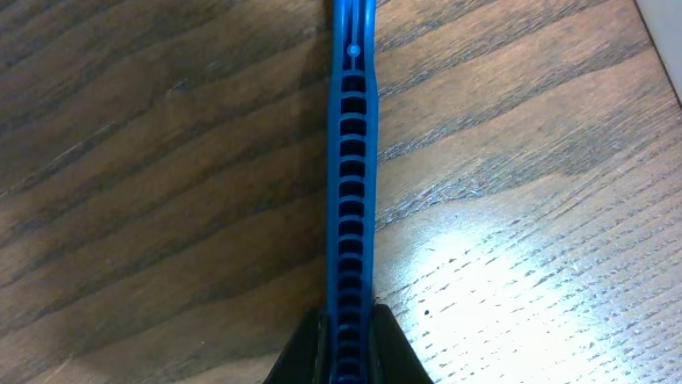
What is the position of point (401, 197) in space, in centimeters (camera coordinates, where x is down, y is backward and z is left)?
(0.1, -9.5, -1.5)

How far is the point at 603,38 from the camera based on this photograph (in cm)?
9.1

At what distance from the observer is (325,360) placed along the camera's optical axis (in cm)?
8.0

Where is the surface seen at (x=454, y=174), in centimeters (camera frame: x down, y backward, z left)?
(-0.4, -9.5, -2.8)

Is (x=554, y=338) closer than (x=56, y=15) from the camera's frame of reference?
No

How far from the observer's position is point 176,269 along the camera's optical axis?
9.5 centimetres

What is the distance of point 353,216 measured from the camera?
0.088m

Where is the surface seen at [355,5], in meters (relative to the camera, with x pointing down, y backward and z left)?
(-0.041, -0.082, -0.003)

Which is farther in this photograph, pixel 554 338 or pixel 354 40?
pixel 554 338

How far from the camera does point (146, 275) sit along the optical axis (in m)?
0.095

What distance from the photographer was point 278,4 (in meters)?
0.085

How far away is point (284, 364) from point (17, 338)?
0.257 ft

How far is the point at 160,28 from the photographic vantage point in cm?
8.5

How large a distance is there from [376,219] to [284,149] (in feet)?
0.095

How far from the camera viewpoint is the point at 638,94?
0.094m

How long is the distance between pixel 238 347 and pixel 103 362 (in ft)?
0.117

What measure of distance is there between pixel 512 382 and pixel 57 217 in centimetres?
12.9

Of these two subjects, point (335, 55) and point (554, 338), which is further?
point (554, 338)

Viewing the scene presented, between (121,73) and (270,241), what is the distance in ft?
0.172

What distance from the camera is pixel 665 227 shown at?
10.1 cm

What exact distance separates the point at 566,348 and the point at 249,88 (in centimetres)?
11.1
